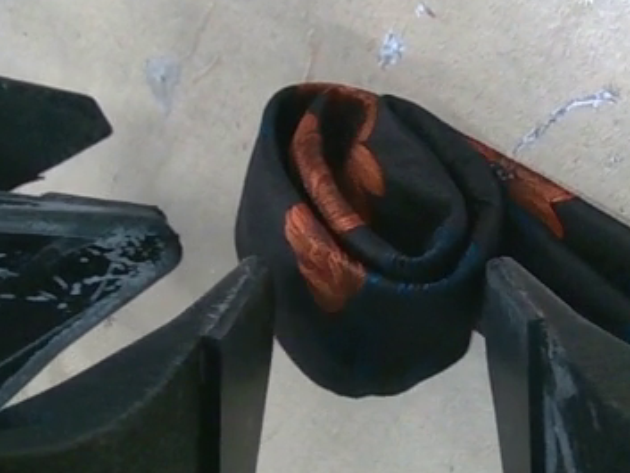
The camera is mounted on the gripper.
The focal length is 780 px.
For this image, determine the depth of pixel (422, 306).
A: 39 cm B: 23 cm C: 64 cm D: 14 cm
D
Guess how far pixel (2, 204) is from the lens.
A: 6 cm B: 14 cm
B
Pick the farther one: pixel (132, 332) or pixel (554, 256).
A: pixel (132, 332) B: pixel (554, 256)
A
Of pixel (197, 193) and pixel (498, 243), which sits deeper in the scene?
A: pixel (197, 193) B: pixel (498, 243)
A
